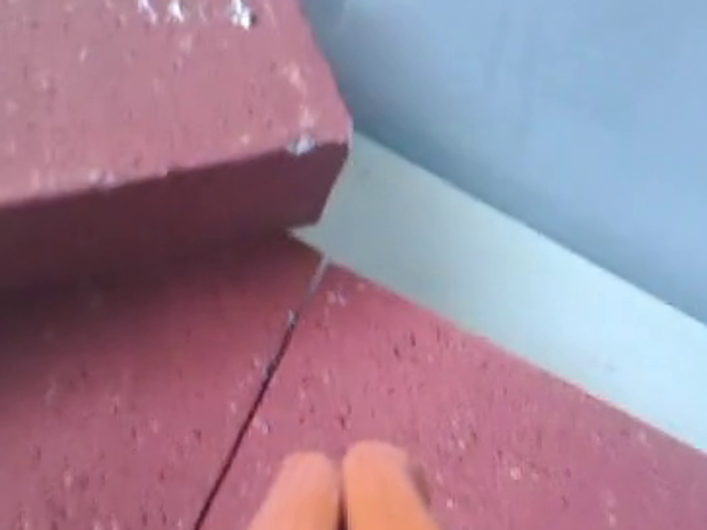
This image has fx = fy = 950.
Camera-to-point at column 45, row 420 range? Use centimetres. 24.9 cm
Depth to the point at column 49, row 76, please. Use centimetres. 23.1 cm
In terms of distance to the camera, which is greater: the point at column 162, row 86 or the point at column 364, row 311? the point at column 364, row 311
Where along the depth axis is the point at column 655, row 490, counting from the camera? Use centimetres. 28.5 cm
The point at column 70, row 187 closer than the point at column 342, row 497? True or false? false
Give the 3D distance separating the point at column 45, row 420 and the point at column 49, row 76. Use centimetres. 8.8 cm
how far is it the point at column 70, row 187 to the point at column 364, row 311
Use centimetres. 9.8 cm
